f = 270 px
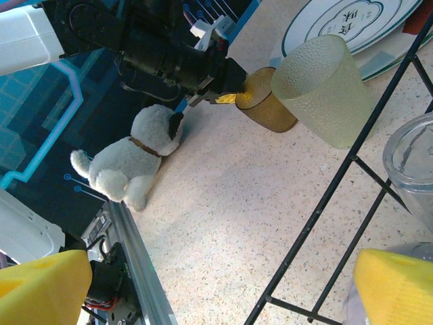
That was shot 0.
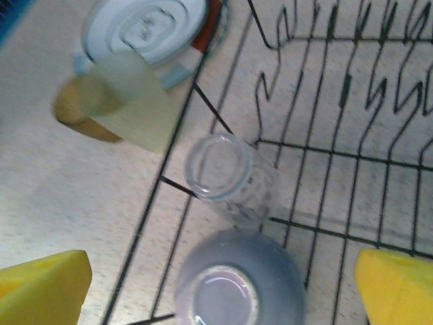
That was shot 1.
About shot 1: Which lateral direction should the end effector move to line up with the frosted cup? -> Left
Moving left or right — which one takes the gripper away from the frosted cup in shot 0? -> Left
